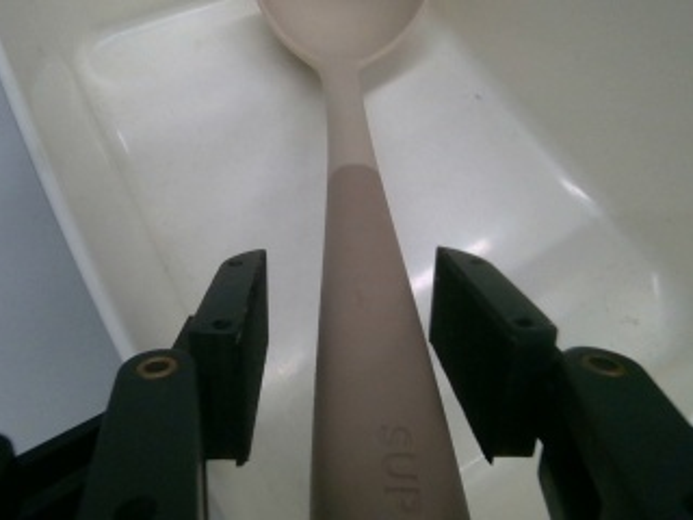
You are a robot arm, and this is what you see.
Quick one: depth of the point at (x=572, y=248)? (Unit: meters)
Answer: 0.211
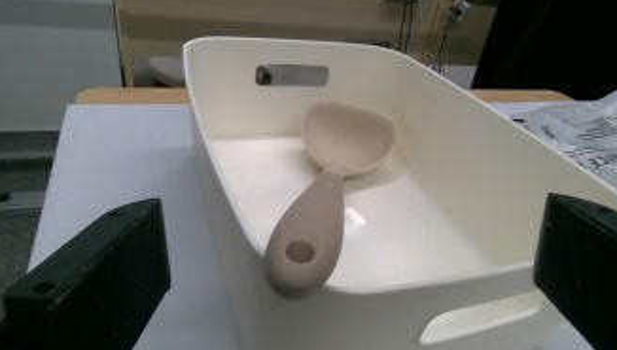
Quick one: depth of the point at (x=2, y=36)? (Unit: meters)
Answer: 1.218
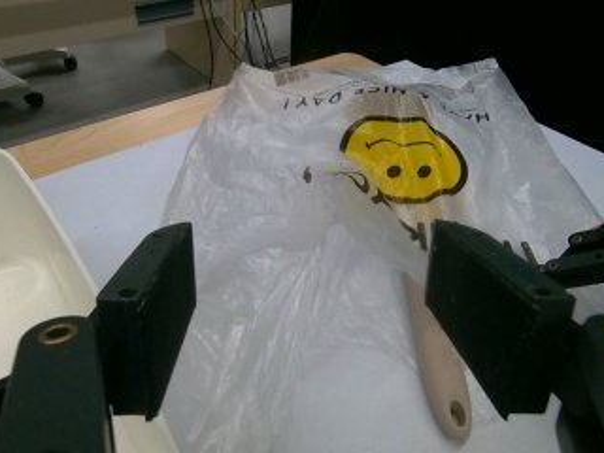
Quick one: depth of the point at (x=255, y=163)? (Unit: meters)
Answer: 0.373
